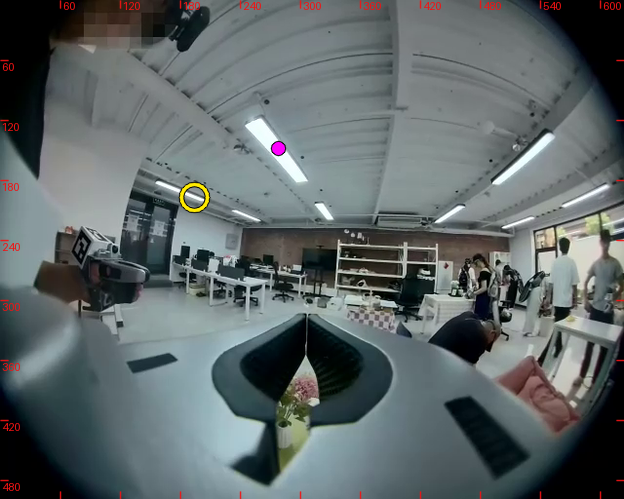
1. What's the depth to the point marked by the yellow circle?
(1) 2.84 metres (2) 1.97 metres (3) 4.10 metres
(1)
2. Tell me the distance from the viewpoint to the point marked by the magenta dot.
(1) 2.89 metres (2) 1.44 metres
(2)
